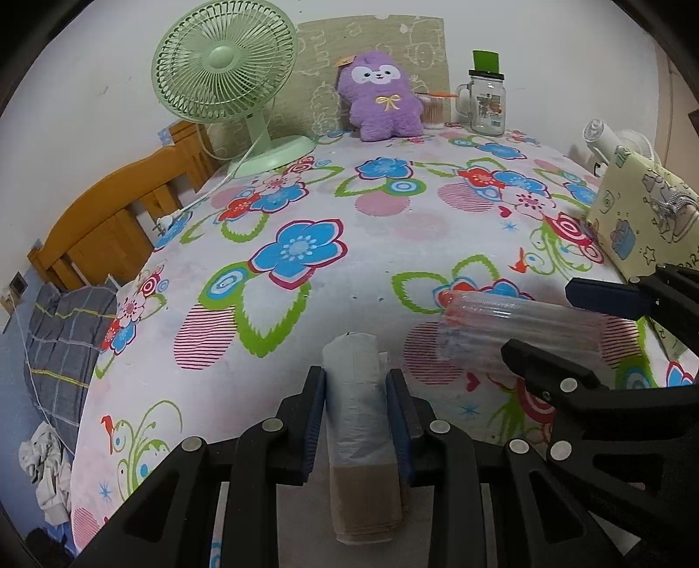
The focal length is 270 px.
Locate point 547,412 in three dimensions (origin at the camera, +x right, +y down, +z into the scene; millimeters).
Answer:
(100, 55, 103)

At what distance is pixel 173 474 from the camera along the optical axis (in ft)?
0.167

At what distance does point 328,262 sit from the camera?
20.1cm

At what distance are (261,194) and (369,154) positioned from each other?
172 millimetres

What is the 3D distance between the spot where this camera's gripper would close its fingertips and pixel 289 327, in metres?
0.057

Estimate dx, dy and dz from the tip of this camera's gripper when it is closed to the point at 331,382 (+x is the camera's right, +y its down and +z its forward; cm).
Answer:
(-0.9, -0.1, -1.4)

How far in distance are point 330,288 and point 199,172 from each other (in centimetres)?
52.8

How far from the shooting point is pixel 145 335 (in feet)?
0.596

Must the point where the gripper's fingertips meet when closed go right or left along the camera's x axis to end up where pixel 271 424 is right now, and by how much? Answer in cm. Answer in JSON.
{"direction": "left", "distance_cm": 2.5}

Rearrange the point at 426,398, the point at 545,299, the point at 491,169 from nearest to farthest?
the point at 426,398, the point at 545,299, the point at 491,169

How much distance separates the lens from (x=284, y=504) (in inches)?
3.81

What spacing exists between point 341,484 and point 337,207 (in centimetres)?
23.8

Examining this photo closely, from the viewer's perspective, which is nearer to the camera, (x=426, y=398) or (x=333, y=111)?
(x=426, y=398)

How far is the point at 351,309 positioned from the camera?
16.8cm

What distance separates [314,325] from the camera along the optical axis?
0.164 metres

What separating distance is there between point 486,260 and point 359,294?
97 mm

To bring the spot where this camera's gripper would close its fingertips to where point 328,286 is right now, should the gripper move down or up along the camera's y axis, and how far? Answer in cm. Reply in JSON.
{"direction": "up", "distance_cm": 4.8}

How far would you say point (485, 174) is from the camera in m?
0.276

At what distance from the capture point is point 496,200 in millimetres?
232

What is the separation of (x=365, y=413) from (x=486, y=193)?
0.256 metres

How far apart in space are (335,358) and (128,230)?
78.4 centimetres

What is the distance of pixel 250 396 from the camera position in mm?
137

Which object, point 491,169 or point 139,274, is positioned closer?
point 139,274

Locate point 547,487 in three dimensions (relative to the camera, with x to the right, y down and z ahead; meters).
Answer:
(0.052, 0.048, 0.045)

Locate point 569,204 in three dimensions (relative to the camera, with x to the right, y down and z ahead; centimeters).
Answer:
(25.3, -11.7, 22.0)

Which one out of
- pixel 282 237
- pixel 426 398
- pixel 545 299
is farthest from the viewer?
pixel 282 237

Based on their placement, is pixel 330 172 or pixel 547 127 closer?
pixel 330 172
